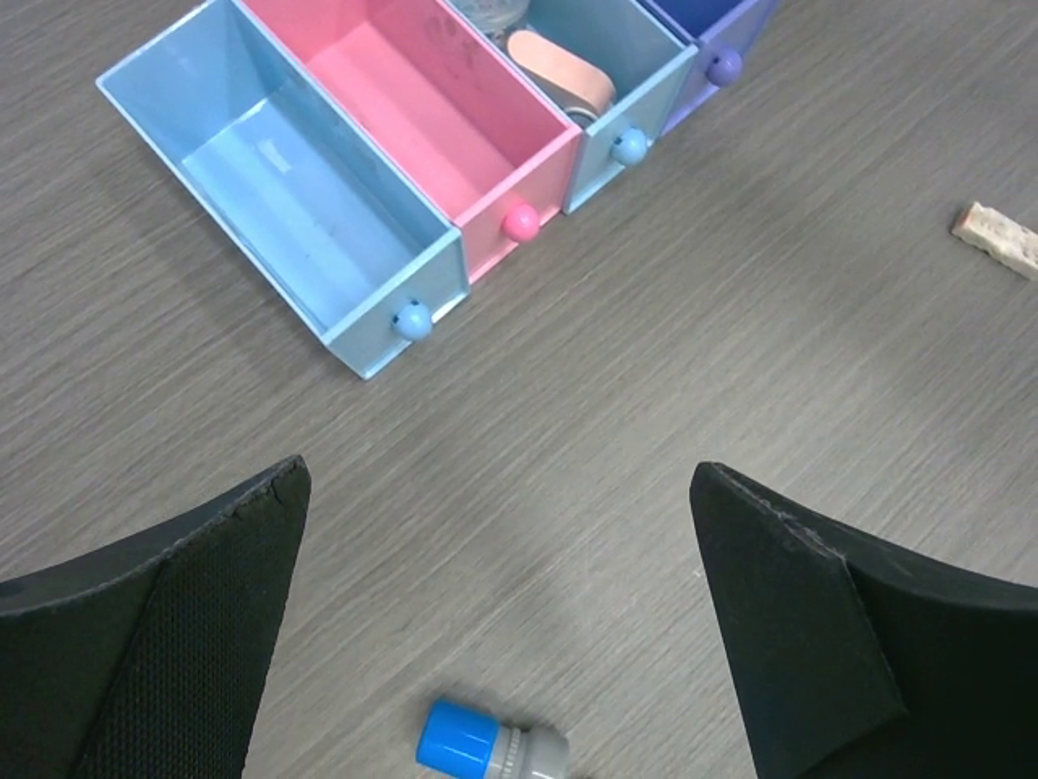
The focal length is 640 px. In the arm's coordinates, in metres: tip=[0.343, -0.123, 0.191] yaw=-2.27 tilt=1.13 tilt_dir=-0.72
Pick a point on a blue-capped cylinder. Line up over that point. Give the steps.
Blue-capped cylinder: pixel (487, 747)
Spot straight below the gripper: (497, 517)
Gap right in the picture ≈ -0.005 m
Gap up in the picture ≈ -0.100 m
Picture right, in the arm's axes = (cos(yaw), sin(yaw)) = (cos(-2.27), sin(-2.27)) = (-0.644, -0.765)
Picture up, in the arm's axes = (-sin(yaw), cos(yaw)) = (0.765, -0.644)
Move = gap right × picture right + gap up × picture up = -0.005 × (-0.644, -0.765) + (-0.100) × (0.765, -0.644) = (-0.073, 0.068) m
Goal = tip + move = (0.343, -0.123) + (-0.073, 0.068) = (0.270, -0.055) m
Distance to move = √((-0.073)² + 0.068²) = 0.100 m
Lined up already (within 0.02 m)? 0.100 ≥ 0.02, so no
